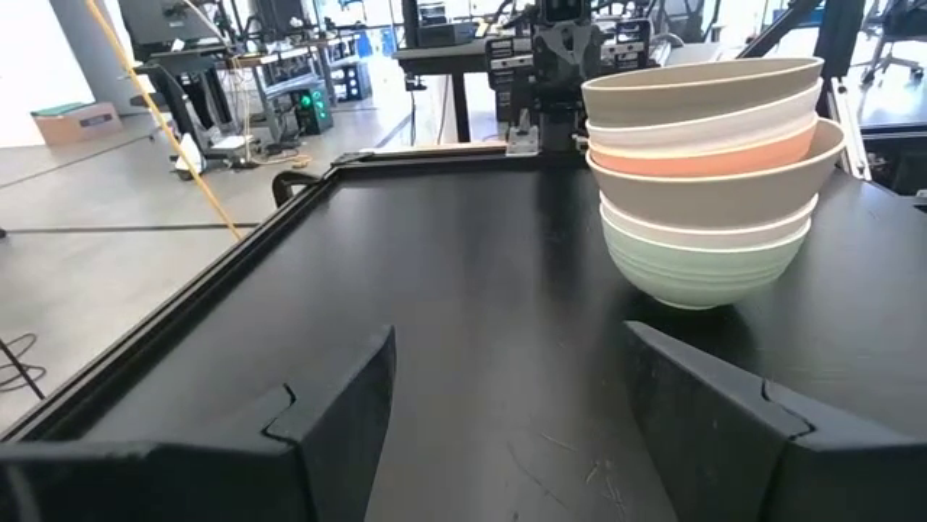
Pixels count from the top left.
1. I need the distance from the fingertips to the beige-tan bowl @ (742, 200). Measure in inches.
Approximately 9.4 inches.
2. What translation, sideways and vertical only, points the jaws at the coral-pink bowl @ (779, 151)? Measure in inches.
Right by 6.9 inches, then up by 1.0 inches.
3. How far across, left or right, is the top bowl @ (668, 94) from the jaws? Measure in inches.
Right by 4.2 inches.
